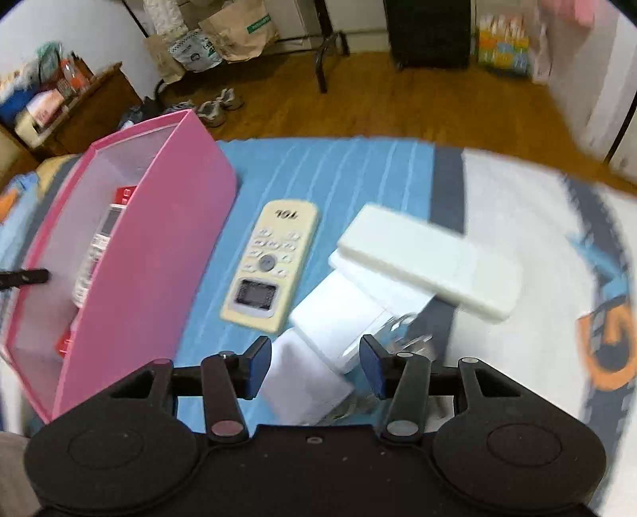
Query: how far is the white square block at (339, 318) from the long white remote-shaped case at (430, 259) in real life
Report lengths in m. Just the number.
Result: 0.083
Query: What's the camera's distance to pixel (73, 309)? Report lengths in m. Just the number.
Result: 0.302
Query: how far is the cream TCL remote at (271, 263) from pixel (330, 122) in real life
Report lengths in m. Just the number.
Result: 0.932
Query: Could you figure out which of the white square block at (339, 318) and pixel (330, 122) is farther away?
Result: pixel (330, 122)
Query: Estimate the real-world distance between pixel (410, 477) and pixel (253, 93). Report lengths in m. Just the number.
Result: 1.532
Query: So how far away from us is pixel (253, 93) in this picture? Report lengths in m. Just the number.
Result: 1.221
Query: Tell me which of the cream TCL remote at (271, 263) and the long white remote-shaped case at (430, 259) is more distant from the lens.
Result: cream TCL remote
